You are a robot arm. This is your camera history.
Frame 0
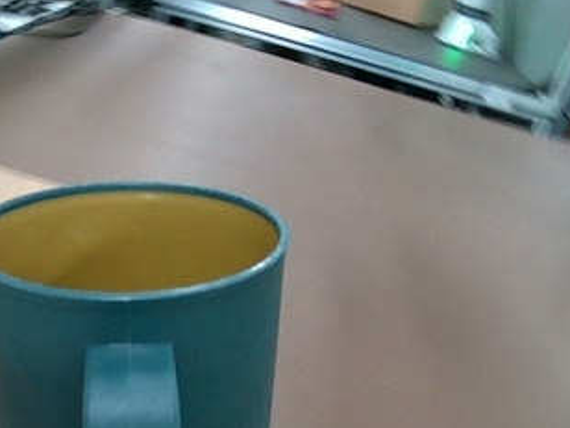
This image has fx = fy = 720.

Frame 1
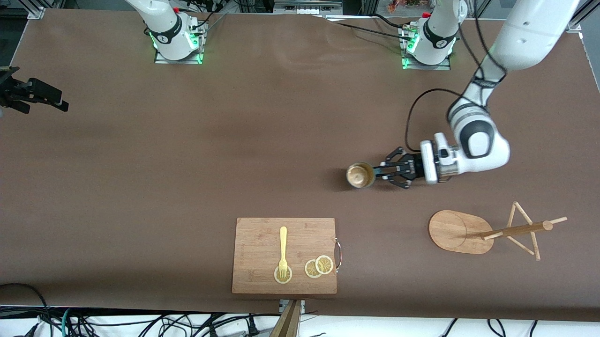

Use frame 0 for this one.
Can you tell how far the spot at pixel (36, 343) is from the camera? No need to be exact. 14cm
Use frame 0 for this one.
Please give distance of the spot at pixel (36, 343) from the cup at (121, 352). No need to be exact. 2cm
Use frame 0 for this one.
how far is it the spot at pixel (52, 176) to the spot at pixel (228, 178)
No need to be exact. 20cm
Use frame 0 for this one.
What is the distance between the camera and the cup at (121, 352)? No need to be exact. 13cm
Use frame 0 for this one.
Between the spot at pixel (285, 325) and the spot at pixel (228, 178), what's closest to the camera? The spot at pixel (285, 325)
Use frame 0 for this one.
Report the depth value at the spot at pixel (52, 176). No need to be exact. 64cm
